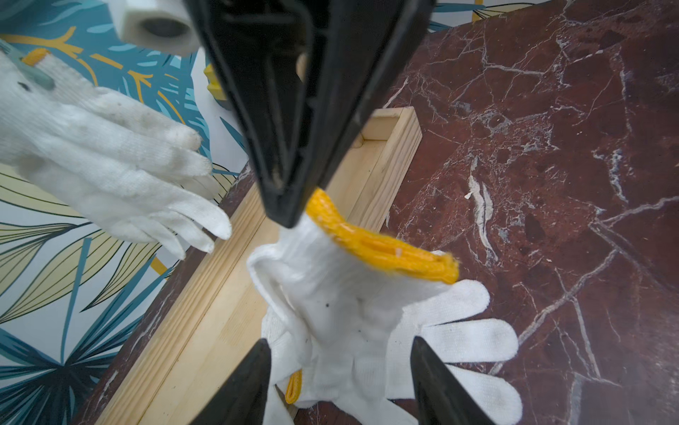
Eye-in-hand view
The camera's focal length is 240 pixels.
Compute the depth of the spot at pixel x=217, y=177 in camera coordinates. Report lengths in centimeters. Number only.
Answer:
58.9
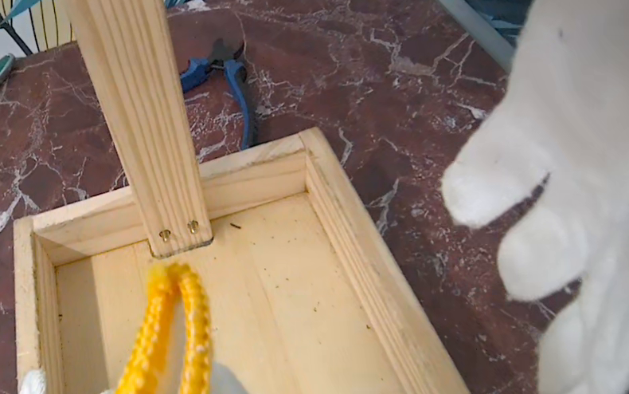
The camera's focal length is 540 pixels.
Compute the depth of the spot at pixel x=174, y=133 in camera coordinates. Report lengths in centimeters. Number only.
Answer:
31.8
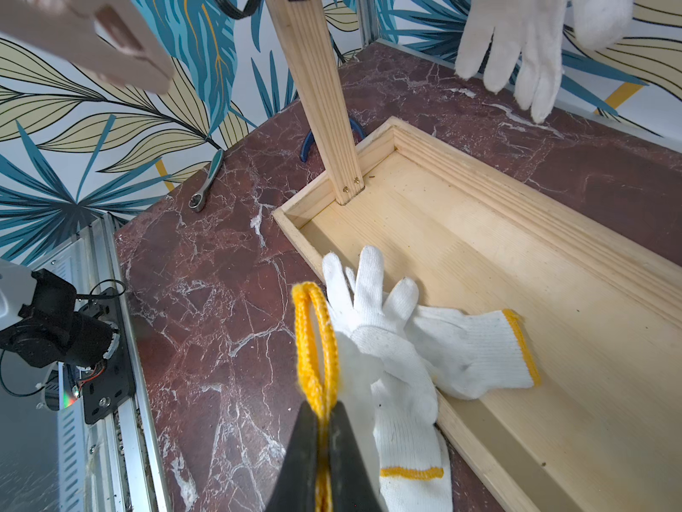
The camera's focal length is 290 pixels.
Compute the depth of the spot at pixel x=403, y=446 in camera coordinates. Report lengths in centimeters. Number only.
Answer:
26.7
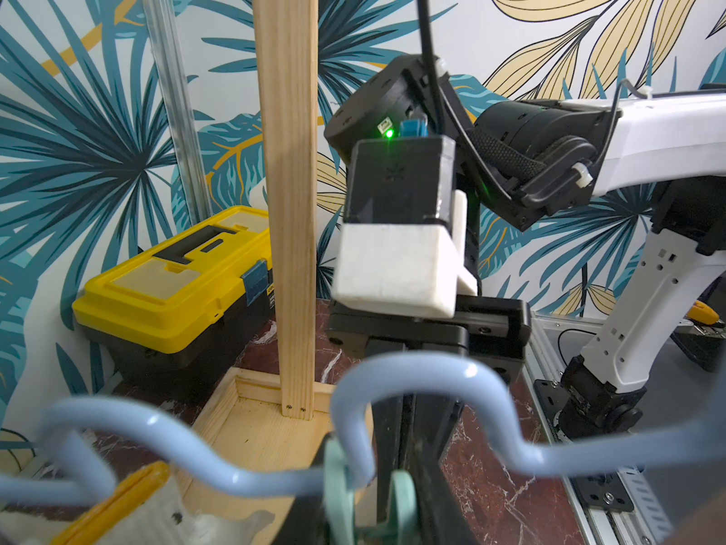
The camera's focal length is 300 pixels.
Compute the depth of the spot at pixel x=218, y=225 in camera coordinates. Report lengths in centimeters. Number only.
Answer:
59.8
